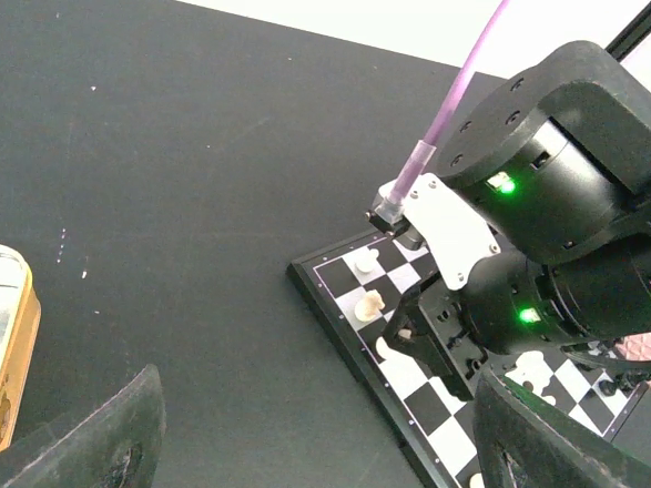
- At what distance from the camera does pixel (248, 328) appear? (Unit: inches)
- 13.2in.
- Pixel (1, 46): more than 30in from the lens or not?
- Nope.
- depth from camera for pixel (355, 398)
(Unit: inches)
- 13.2in.
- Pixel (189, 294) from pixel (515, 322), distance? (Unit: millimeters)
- 230mm.
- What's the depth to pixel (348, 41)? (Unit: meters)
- 0.643m.
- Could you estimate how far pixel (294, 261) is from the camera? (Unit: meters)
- 0.367m.
